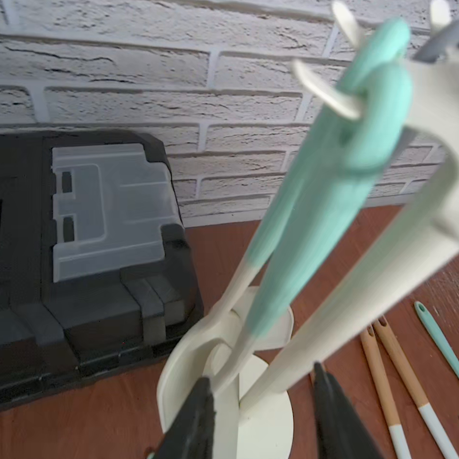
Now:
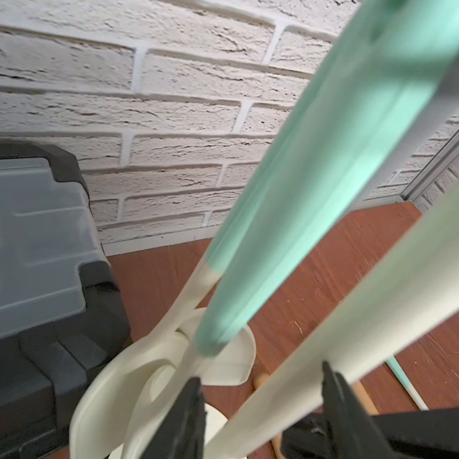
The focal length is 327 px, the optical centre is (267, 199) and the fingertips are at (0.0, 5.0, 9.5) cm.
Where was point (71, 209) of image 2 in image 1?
[157, 183]
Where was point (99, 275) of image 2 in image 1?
[175, 234]
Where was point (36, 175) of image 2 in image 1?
[134, 157]
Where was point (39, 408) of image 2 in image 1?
[132, 328]
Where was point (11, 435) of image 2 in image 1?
[115, 343]
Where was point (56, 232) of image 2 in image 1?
[147, 200]
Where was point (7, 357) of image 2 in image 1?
[112, 285]
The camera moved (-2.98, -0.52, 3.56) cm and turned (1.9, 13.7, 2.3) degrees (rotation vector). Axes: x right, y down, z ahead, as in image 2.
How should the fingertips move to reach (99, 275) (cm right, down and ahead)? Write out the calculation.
Match in image 1: (175, 234)
Lens distortion: small, but non-square pixels can throw off triangulation
Depth by eye ≈ 22.2 cm
Right of the camera ≈ -11.5 cm
Down from the camera ≈ 4.8 cm
Offset = (right, down, depth) - fingertips = (-11.5, 4.8, 22.2) - (0.0, 5.0, 9.5) = (-11.5, -0.2, 12.7) cm
Would the fingertips close on that exact spot? no
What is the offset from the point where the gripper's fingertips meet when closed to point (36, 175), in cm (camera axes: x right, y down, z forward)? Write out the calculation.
Match in image 1: (134, 157)
Lens distortion: small
Without the rotation = (134, 157) rotated by (-1.9, -13.7, -2.3) degrees = (30, 171)
Parallax in x = 30 - 36 = -6 px, too small to triangulate
Depth by eye ≈ 24.8 cm
Right of the camera = (x - centre x) · depth / focal length = (36 - 267) · 24.8 / 327 = -17.5 cm
Down from the camera = (y - centre y) · depth / focal length = (175 - 199) · 24.8 / 327 = -1.8 cm
Offset = (right, down, depth) - fingertips = (-17.5, -1.8, 24.8) - (0.0, 5.0, 9.5) = (-17.5, -6.8, 15.3) cm
Would the fingertips close on that exact spot? no
